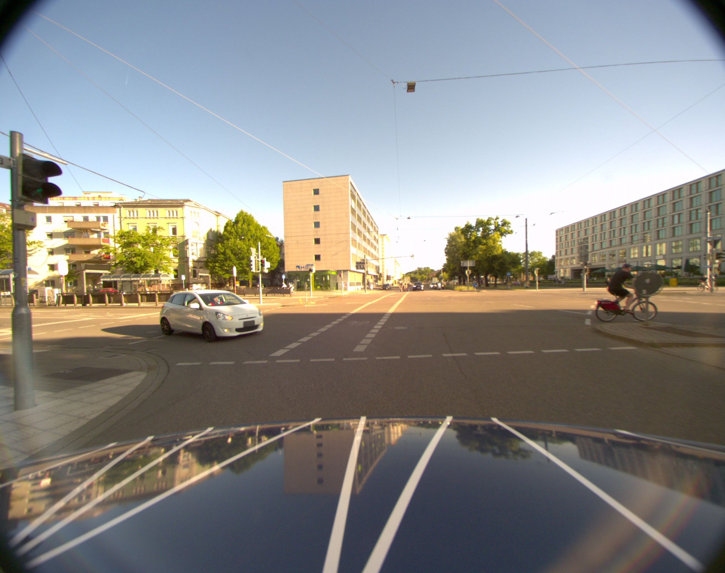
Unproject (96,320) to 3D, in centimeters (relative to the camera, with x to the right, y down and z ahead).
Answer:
(-1361, 160, 1295)

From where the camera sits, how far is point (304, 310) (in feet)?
48.8

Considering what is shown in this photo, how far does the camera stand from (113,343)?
810 cm

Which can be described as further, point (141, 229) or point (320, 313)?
point (141, 229)

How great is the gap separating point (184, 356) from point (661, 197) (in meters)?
101

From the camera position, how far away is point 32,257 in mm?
44129

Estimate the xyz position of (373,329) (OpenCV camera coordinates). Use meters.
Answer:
(0.36, 1.43, 9.11)

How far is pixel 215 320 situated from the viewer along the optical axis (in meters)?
7.09

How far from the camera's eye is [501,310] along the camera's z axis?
1259 cm

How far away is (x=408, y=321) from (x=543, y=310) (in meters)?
6.94

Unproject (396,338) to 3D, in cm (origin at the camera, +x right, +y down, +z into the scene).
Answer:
(99, 147, 765)

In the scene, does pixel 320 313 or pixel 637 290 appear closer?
pixel 637 290

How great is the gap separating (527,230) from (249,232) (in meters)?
49.0

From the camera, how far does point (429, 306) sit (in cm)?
1512

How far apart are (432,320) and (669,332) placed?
639 centimetres

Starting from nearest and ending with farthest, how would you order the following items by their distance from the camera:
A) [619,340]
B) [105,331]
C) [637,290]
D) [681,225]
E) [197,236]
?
[619,340] → [637,290] → [105,331] → [197,236] → [681,225]

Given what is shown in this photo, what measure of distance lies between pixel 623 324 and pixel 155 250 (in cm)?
5284

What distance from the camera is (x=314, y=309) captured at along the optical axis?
50.0 ft

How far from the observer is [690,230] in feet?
190

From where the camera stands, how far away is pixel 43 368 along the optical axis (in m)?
5.46

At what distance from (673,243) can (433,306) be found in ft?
277

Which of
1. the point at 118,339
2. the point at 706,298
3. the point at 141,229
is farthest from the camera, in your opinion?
the point at 141,229

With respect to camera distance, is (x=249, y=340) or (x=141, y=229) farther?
(x=141, y=229)
